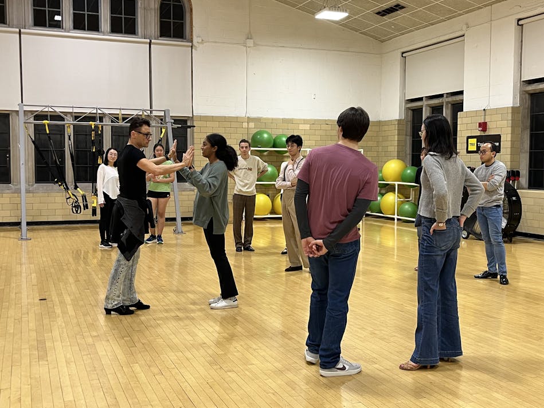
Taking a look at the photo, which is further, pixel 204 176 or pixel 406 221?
pixel 406 221

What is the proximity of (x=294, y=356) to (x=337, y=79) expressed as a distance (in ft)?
36.1

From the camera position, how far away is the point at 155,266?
725 cm

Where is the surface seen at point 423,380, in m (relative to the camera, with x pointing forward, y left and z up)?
(3.48, -0.94, -1.09)

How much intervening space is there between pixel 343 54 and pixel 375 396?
38.9 ft

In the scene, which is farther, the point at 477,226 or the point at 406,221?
the point at 406,221

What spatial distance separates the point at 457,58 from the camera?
12.0m

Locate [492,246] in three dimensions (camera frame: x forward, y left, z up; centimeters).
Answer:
(656, -258, -49)

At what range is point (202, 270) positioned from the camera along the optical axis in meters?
7.04

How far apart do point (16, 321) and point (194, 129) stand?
8483 mm

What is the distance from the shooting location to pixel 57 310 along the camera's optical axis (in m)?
5.11

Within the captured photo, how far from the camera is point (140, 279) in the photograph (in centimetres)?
650

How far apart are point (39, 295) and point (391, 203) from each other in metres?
8.88

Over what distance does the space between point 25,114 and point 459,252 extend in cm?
893

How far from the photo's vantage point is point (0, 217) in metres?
11.6

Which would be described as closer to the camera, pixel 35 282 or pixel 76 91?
pixel 35 282

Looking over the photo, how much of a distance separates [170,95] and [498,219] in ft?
27.2

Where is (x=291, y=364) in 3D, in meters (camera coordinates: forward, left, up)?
(3.77, -0.13, -1.07)

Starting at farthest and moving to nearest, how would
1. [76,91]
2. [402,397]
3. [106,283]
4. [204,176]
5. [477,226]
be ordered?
[76,91]
[477,226]
[106,283]
[204,176]
[402,397]

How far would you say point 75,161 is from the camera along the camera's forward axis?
12.2 m

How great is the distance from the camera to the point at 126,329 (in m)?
4.58

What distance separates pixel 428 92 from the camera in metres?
12.9

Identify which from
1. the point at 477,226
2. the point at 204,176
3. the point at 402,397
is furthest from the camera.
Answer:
the point at 477,226
